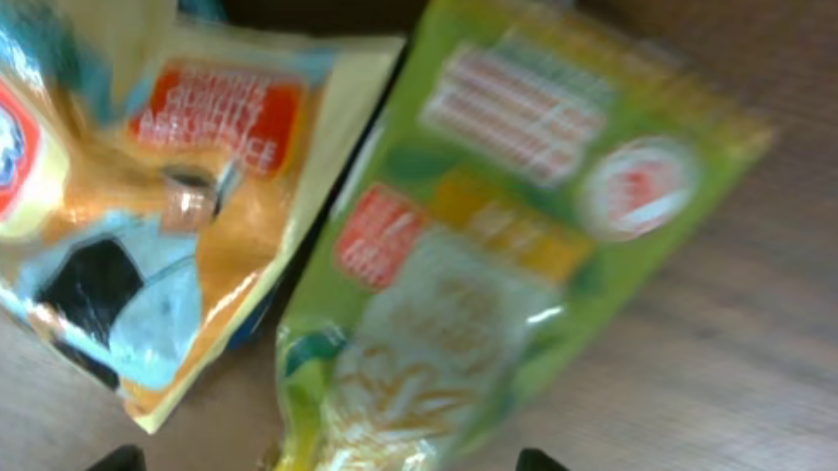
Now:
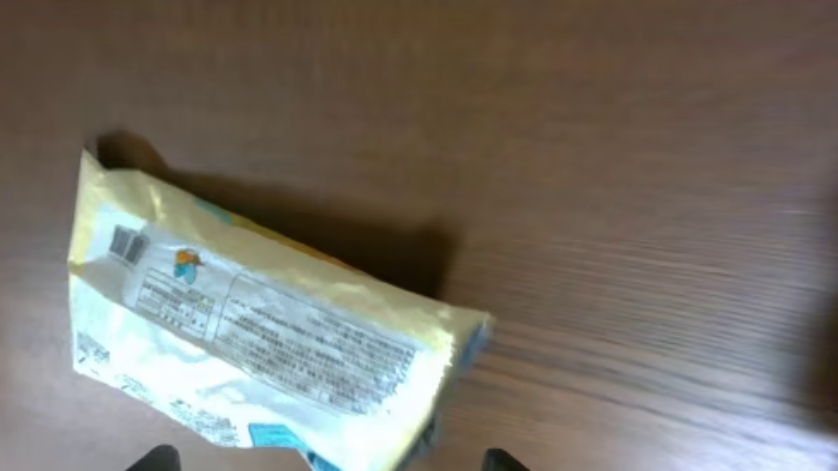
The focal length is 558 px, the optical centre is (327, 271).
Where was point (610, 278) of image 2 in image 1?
out of view
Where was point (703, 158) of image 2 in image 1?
out of view
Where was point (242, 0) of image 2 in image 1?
out of view
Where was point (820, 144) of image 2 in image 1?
out of view
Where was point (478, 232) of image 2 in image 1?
out of view
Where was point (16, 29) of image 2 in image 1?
out of view
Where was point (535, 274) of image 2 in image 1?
out of view
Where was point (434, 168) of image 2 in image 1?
out of view
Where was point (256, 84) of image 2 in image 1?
out of view
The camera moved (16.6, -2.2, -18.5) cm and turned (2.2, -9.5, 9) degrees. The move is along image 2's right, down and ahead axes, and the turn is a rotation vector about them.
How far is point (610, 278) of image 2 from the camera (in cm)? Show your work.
Match in image 1: out of view, so can't triangulate
Depth ≈ 22.3 cm
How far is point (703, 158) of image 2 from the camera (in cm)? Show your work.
Match in image 1: out of view, so can't triangulate
Depth ≈ 19.7 cm
